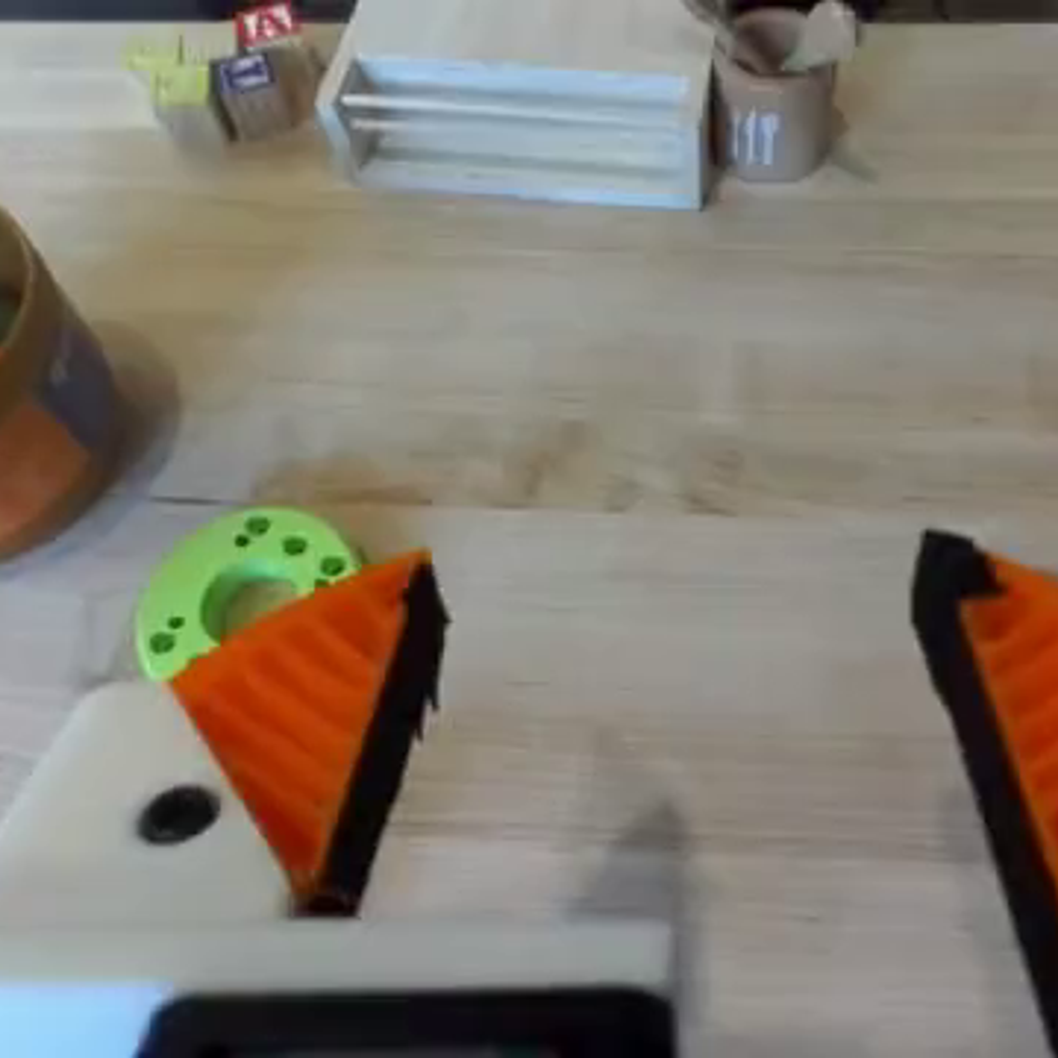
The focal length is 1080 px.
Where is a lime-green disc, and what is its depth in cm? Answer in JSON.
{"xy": [268, 553], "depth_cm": 43.5}
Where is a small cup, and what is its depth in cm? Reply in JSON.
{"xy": [777, 104], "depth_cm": 51.4}
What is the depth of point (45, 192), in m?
0.568
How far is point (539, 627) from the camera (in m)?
0.438
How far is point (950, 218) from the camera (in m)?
0.538
